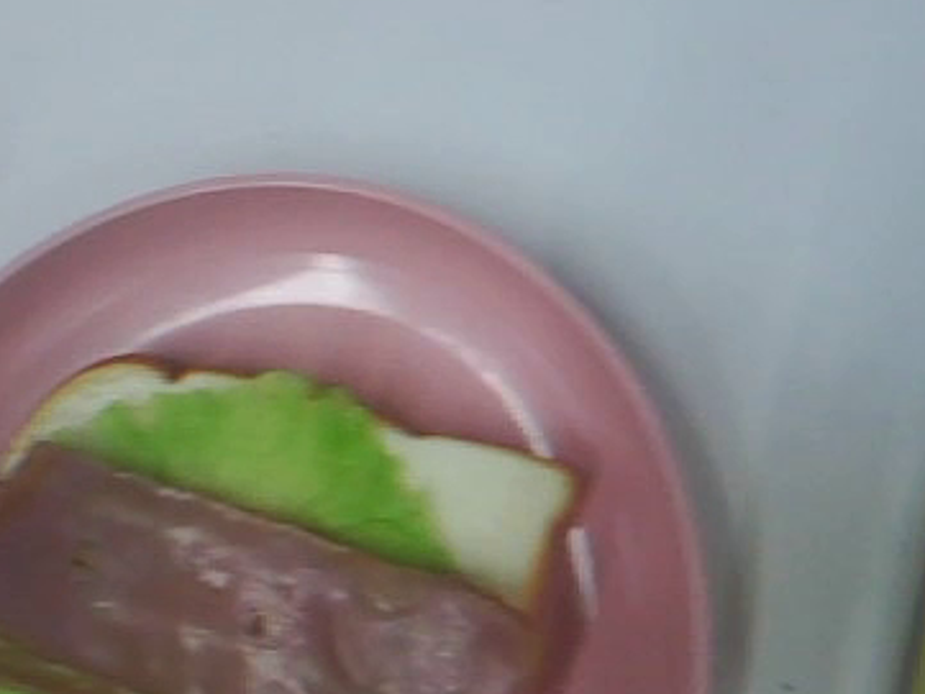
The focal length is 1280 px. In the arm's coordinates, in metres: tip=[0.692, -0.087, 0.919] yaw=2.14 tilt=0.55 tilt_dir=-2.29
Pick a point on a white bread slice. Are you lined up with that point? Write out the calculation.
White bread slice: at (503, 500)
Going straight down, the gripper lands at: (525, 545)
Error right in the image ≈ -0.005 m
Error up in the image ≈ 0.009 m
Image right, in the arm's axes = (cos(yaw), sin(yaw)) = (cos(2.14), sin(2.14)) = (-0.539, 0.842)
Image up, in the arm's axes = (-sin(yaw), cos(yaw)) = (-0.842, -0.539)
Move = error right * image right + error up * image up = -0.005 * (-0.539, 0.842) + 0.009 * (-0.842, -0.539) = (-0.005, -0.009) m
Target = tip + move = (0.692, -0.087) + (-0.005, -0.009) = (0.687, -0.096) m
Distance to move = sqrt((-0.005)^2 + (-0.009)^2) = 0.010 m
Lined up (within 0.02 m)? 0.010 < 0.02, so yes
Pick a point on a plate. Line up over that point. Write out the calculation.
Plate: at (344, 282)
Going straight down, the gripper lands at: (525, 545)
Error right in the image ≈ -0.046 m
Error up in the image ≈ 0.063 m
Image right, in the arm's axes = (cos(yaw), sin(yaw)) = (cos(2.14), sin(2.14)) = (-0.539, 0.842)
Image up, in the arm's axes = (-sin(yaw), cos(yaw)) = (-0.842, -0.539)
Move = error right * image right + error up * image up = -0.046 * (-0.539, 0.842) + 0.063 * (-0.842, -0.539) = (-0.028, -0.073) m
Target = tip + move = (0.692, -0.087) + (-0.028, -0.073) = (0.664, -0.160) m
Distance to move = sqrt((-0.028)^2 + (-0.073)^2) = 0.078 m
Lined up to begin with (within 0.02 m)? 0.078 >= 0.02, so no
